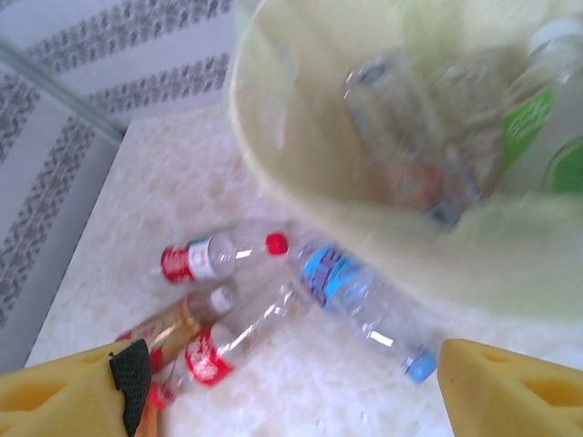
Prompt: In a straight line, how far is the green-label bottle near x=528, y=117 from the fingertips? Spell it out.
Response: twenty-two centimetres

